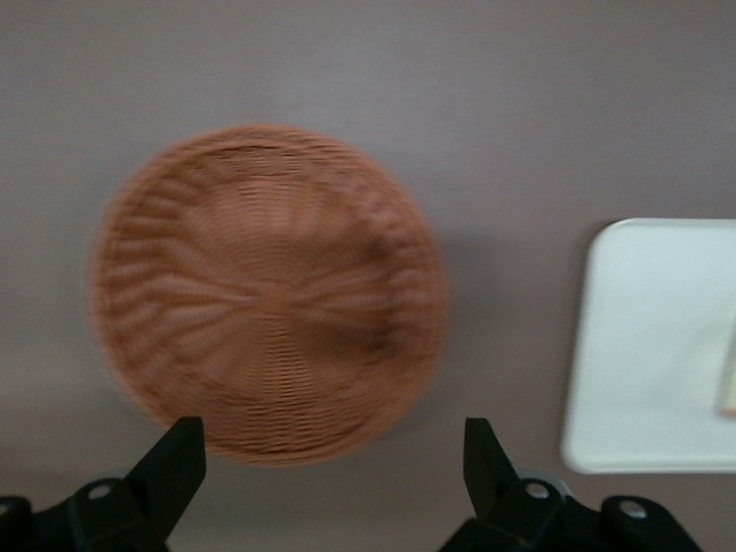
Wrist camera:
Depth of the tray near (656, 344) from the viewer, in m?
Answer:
0.442
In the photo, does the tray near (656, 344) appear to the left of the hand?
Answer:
no
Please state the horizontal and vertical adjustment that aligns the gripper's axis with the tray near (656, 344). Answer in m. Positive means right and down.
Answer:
(0.298, 0.056)
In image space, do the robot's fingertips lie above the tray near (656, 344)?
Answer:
no
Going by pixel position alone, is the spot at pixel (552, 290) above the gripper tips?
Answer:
yes
